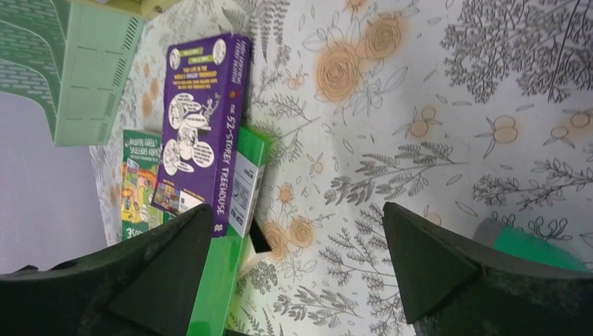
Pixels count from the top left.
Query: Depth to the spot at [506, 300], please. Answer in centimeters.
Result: Around 6.0 cm
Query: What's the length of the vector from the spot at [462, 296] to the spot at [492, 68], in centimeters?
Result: Around 14.1 cm
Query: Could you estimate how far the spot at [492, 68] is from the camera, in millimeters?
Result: Around 165 mm
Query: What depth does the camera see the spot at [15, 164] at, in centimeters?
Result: Around 70.2 cm
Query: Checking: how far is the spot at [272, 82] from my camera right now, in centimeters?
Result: Around 28.2 cm
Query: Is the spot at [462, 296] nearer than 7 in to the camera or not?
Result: Yes
